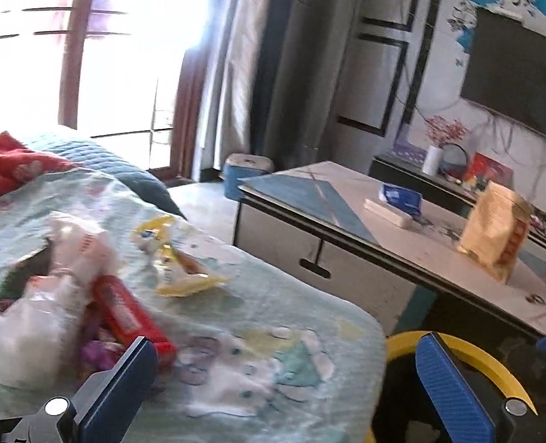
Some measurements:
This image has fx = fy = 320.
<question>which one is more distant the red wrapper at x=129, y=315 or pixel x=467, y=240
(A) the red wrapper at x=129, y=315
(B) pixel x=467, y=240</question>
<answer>B</answer>
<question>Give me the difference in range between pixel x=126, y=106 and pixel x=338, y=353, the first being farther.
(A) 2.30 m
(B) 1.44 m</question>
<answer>B</answer>
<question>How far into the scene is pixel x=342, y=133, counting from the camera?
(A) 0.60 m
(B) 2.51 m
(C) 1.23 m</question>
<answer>B</answer>
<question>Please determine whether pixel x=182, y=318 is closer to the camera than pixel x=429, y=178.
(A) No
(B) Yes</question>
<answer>B</answer>
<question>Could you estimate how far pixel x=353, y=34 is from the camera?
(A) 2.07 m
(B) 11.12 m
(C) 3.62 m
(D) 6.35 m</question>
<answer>A</answer>
